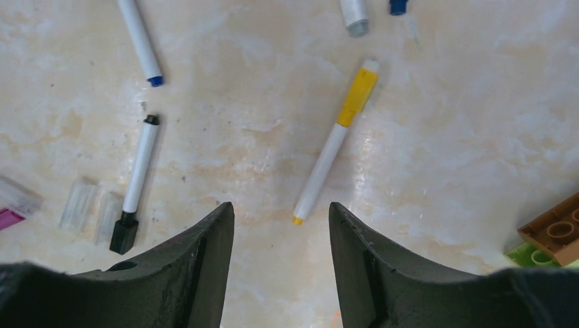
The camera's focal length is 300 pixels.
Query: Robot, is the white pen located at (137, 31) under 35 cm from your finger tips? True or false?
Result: True
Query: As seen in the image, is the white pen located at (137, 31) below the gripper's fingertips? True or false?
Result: False
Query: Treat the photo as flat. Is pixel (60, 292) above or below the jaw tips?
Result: Below
